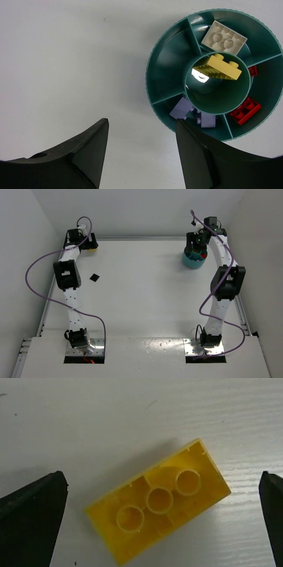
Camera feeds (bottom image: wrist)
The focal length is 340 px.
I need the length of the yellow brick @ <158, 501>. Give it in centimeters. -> Approximately 6.2 cm.
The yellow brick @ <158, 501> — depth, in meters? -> Approximately 0.159 m.
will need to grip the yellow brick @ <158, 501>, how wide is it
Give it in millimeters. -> Approximately 31 mm.
